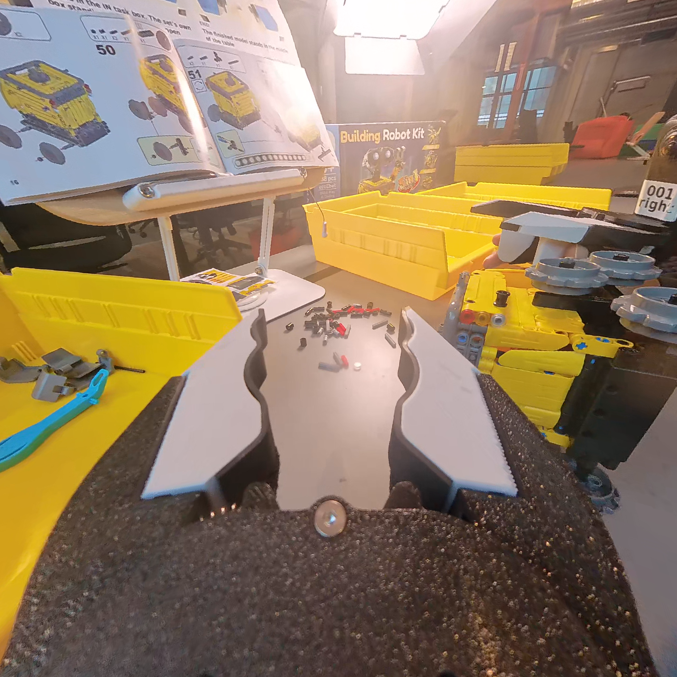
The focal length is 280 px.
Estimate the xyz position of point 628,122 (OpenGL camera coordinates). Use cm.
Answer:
(244.9, 182.2, -239.6)

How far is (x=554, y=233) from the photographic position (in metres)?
0.233

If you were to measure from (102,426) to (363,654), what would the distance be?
28.9 centimetres

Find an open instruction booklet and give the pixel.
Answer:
(146,102)

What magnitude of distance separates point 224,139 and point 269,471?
0.355 m

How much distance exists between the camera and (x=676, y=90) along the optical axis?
3.348 metres

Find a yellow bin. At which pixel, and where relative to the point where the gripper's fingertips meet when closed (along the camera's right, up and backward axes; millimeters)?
[121,311], offset (-204, 11, -114)

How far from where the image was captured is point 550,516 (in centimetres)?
5.6

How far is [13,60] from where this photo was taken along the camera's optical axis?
205 mm

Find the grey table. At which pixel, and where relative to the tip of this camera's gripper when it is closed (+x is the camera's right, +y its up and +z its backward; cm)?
(329, 421), offset (-0.7, -8.5, -8.9)

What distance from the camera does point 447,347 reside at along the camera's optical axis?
0.345ft

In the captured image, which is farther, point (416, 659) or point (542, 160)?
point (542, 160)

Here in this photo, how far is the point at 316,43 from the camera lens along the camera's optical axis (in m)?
0.545

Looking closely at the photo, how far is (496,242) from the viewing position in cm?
32.3

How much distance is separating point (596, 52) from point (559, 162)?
18.533ft

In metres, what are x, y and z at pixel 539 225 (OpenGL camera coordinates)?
(0.164, 0.092, -0.232)

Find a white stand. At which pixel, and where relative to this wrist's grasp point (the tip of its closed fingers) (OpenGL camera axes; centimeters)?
(216, 190), offset (-12.5, 13.6, -13.7)

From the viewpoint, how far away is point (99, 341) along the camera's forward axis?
29.5 centimetres

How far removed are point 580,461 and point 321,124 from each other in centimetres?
47.5

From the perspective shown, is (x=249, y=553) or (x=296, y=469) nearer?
(x=249, y=553)
